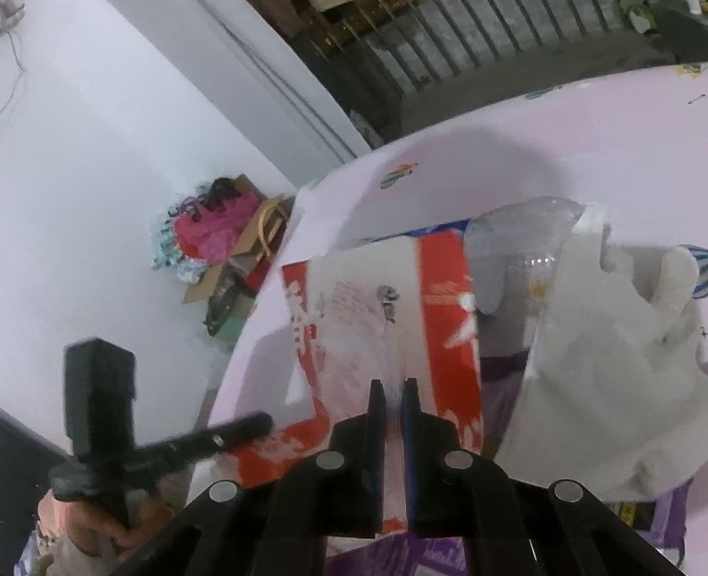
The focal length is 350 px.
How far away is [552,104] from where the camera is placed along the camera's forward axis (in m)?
0.347

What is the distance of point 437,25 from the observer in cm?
173.1

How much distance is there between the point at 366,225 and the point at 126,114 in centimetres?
121.6

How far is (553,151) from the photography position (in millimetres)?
308

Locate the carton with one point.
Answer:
(446, 320)

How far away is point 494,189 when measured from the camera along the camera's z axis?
338 mm

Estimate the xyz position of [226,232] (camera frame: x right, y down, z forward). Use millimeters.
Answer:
(-476, -208, 1239)

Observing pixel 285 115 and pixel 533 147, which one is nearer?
pixel 533 147

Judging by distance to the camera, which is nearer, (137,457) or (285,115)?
(137,457)

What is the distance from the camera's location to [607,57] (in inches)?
41.44

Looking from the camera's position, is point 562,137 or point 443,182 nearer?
point 562,137

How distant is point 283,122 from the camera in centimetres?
122.6

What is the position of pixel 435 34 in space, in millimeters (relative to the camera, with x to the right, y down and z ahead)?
(459, -1645, 1789)

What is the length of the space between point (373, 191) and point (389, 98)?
2200 mm

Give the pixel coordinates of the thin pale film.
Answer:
(357,303)

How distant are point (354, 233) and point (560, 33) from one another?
212.2 cm

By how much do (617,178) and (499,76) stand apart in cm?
179.6

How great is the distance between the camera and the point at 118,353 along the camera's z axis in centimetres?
21.6

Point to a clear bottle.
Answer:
[525, 250]

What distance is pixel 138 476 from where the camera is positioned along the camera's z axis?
17.8cm
